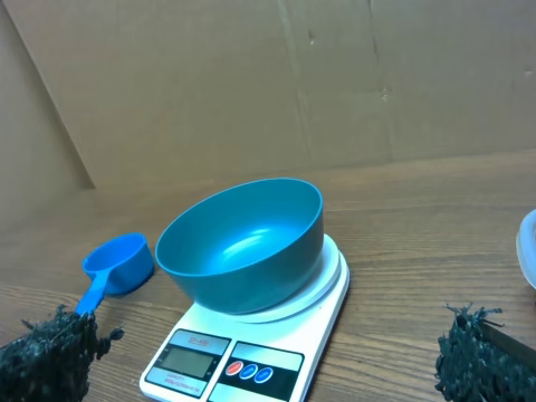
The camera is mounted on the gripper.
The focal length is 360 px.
**Question:** Sideways direction to move the gripper away from the kitchen scale @ (x=240, y=357)?
**Answer:** Right

**Question:** Tell me if the kitchen scale @ (x=240, y=357) is up or down from the round deep blue plastic bowl @ (x=238, y=247) in this photo.
**Answer:** Down

**Question:** In this image, should the gripper shift left or right to narrow the gap between itself and the round deep blue plastic bowl @ (x=238, y=247)?
**Answer:** Left

**Question:** gripper goes 40cm forward, fingertips short of the round deep blue plastic bowl @ (x=238, y=247)? Write 1 for yes and 0 for no.
**Answer:** 0

